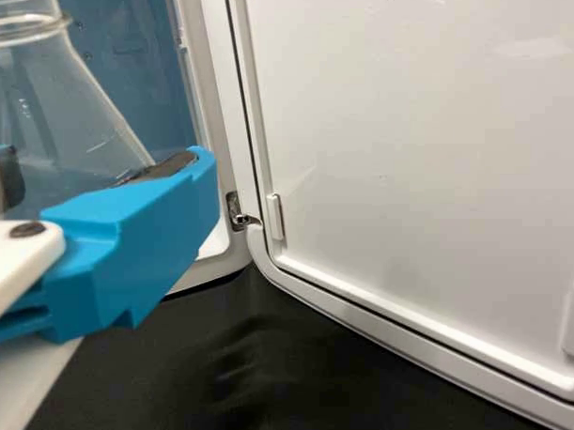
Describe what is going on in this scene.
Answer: A gripper with bright blue fingers is close to a clear glass flask on the left. Behind them is an open white cabinet or appliance with a blue interior, its white door swung out to the right. A black surface lies below.
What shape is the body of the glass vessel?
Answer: It is conical, widening downward from a narrow neck.
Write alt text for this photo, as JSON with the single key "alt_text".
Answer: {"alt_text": "A blue-fingered gripper near a clear glass flask, in front of a white unit with its door open."}
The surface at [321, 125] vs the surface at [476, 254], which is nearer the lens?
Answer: The surface at [476, 254]
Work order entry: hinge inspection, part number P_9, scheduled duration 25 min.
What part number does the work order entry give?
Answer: Part number P_9.
